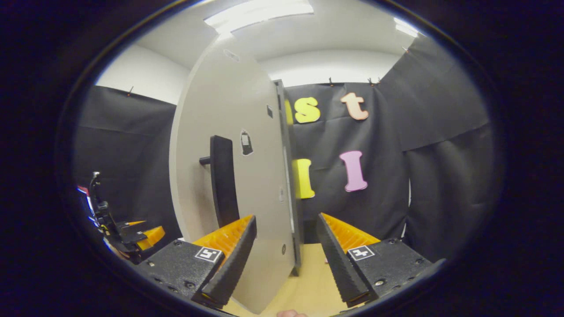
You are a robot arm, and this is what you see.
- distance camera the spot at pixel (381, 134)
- That's 838 millimeters.
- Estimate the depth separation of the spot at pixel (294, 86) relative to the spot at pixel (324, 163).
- It's 157 millimeters farther away.
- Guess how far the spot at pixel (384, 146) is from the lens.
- Somewhere near 823 millimeters.
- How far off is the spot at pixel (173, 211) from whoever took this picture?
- I'd estimate 767 millimeters.
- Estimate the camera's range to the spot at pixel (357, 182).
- About 849 millimeters from the camera.
